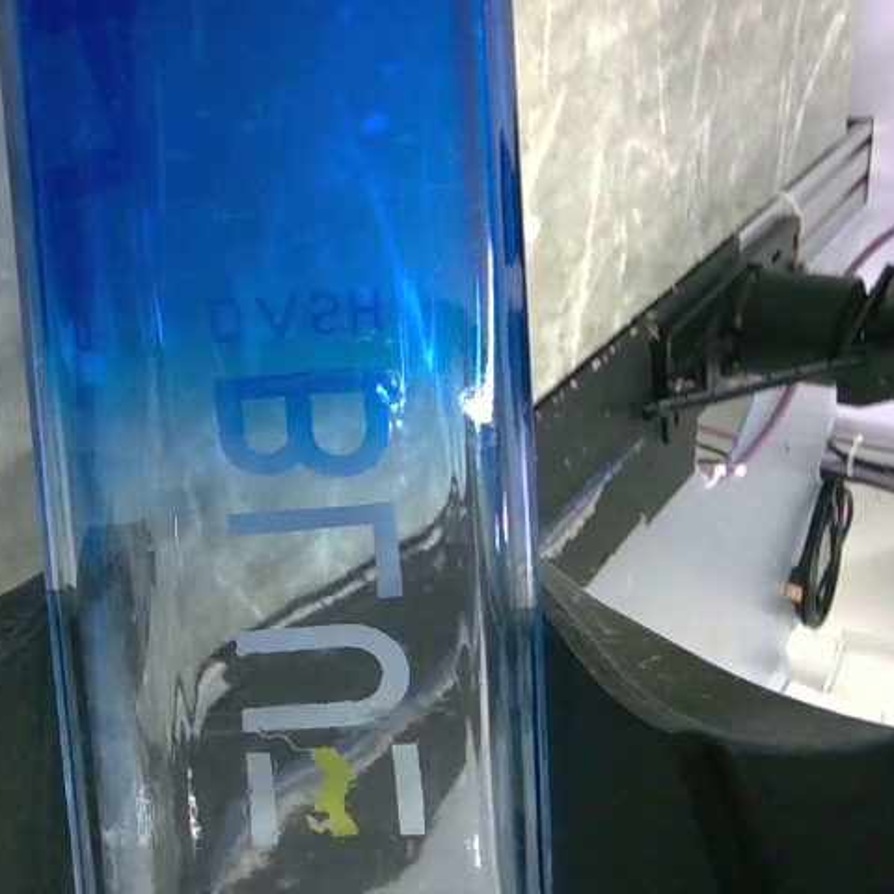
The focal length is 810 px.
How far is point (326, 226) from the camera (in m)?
0.091
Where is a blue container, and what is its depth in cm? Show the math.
Pixel: (263, 148)
Opposite edges: (39, 458), (530, 432)
Apparent size = √((530 − 39)² + (458 − 432)²) = 492 px
True size ≈ 5.9 cm
Distance from the camera = focal length × true size ÷ apparent size = 810 × 5.9 ÷ 492 = 9.7 cm
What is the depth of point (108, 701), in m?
0.097
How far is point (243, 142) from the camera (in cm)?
9.0
